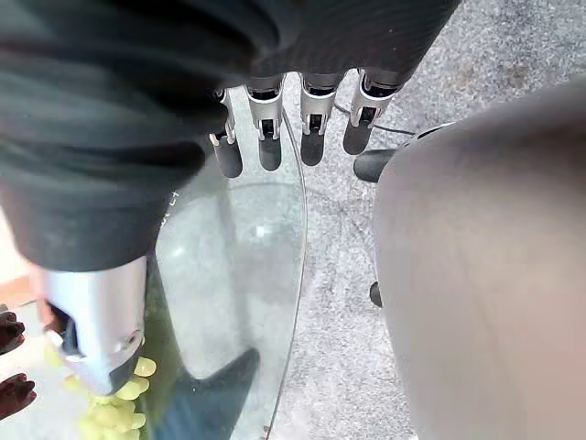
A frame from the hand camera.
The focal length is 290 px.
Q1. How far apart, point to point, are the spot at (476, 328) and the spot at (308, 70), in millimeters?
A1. 125 millimeters

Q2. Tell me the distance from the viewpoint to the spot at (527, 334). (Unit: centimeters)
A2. 10.9 centimeters

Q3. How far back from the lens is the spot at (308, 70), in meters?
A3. 0.074 meters

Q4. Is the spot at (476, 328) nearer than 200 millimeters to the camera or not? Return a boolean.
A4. True

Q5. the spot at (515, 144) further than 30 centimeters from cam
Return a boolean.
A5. False

